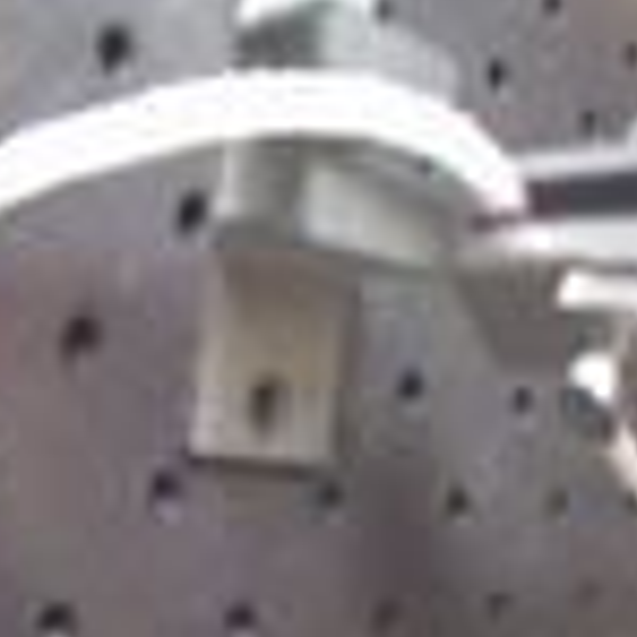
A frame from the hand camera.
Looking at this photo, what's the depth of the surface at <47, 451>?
0.131 meters.
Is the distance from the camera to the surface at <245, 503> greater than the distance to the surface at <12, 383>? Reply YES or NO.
YES.
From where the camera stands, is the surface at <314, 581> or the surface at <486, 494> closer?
The surface at <314, 581>.
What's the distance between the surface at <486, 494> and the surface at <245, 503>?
0.061 meters.
